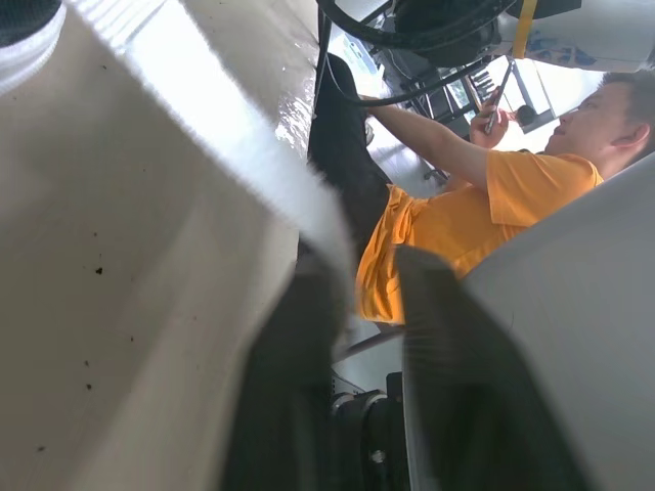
Question: From the camera, how far is the orange shirt at pixel (461, 205)?
Answer: 0.902 m

Question: Identify whichever of the spot at (522, 358) and the spot at (116, 392) lies farther from the camera.
Answer: the spot at (116, 392)

Question: So how far away from us is the spot at (610, 58) in this picture?
Answer: 0.234 m

